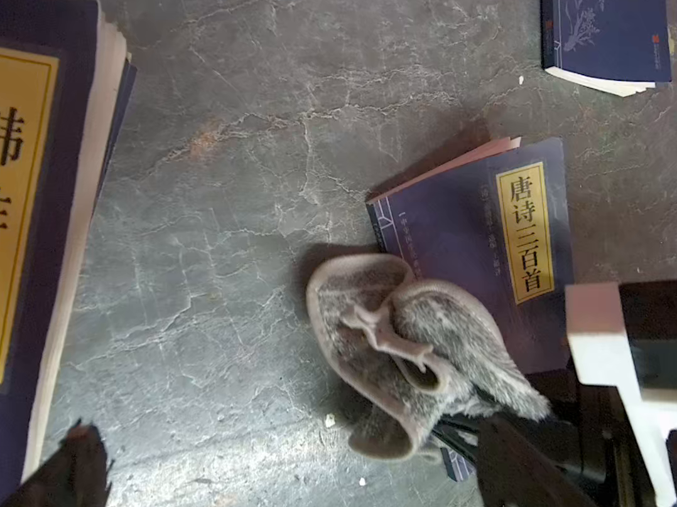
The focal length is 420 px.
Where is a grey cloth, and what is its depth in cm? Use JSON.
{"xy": [407, 336], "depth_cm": 22.2}
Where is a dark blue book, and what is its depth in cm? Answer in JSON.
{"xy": [475, 221], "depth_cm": 28.3}
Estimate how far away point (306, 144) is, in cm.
24.5
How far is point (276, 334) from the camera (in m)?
0.230
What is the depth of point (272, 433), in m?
0.226
